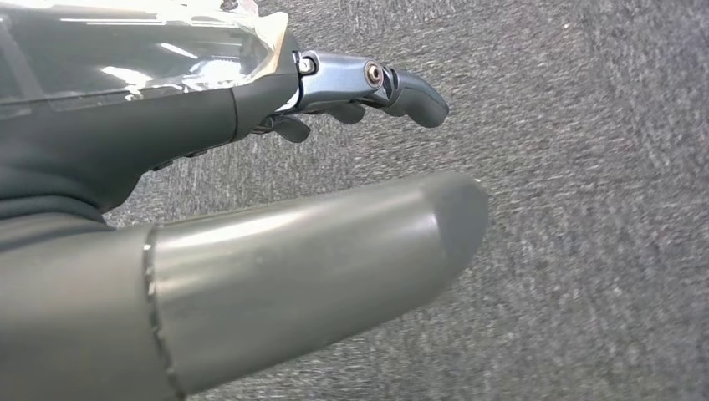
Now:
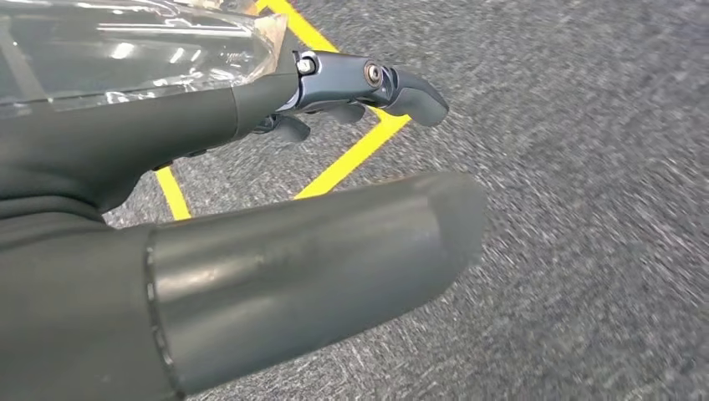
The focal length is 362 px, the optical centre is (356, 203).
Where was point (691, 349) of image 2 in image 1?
out of view
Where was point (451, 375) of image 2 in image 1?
out of view
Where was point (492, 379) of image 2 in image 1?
out of view
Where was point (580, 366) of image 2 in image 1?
out of view
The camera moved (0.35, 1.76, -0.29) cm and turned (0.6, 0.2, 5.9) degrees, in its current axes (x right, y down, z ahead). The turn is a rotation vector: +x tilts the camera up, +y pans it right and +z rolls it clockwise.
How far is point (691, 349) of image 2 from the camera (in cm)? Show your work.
In image 1: out of view, so can't triangulate
Depth by eye ≈ 25.5 cm
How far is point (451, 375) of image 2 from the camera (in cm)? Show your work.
In image 1: out of view, so can't triangulate
Depth by eye ≈ 29.3 cm
